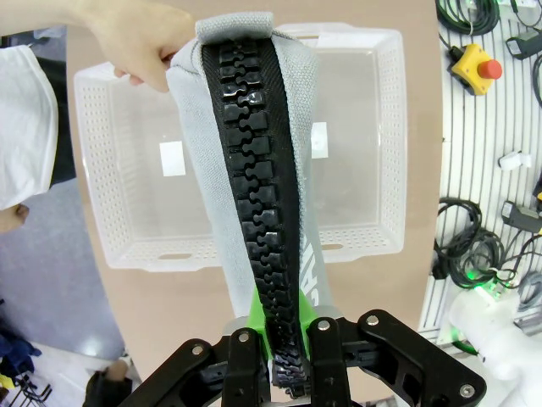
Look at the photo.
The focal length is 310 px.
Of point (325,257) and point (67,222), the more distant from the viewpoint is point (67,222).
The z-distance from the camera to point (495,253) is 54.9 cm.
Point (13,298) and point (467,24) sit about 253.7 cm from each other.
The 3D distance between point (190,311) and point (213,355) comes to 43.7 cm.
